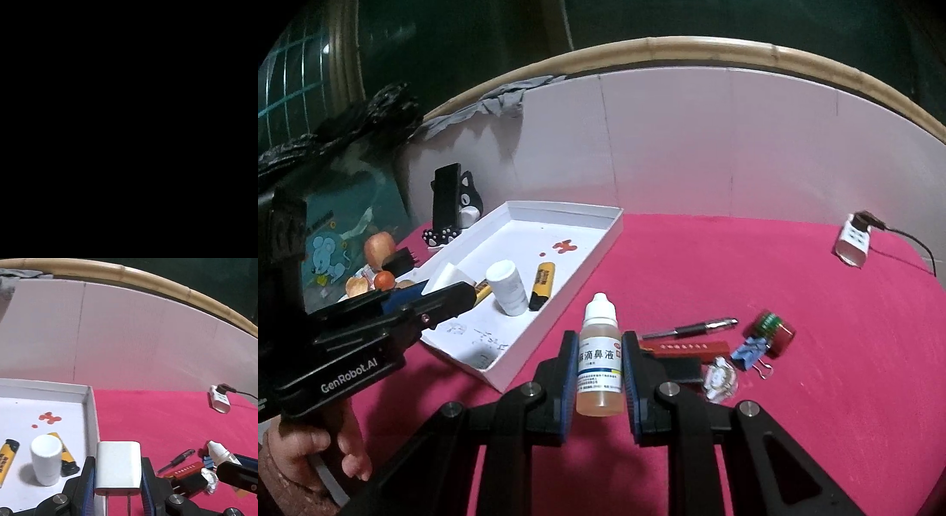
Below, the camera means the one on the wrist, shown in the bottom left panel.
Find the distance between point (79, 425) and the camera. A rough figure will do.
321 mm.

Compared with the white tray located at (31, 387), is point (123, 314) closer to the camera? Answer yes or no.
No.

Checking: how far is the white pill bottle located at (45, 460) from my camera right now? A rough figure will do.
173 mm.

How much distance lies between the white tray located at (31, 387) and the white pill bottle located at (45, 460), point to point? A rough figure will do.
222 mm.

